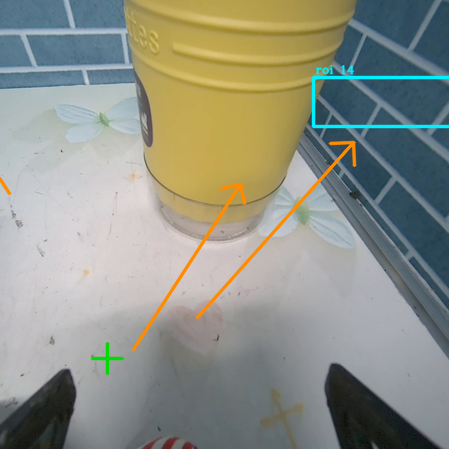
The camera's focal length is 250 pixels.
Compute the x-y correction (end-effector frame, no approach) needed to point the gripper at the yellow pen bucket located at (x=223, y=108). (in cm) right 1.3 centimetres, up 8.3 centimetres
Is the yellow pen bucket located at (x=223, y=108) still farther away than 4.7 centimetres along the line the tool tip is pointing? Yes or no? yes
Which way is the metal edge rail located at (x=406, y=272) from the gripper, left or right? right
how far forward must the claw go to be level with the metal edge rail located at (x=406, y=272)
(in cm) roughly 12.8 centimetres
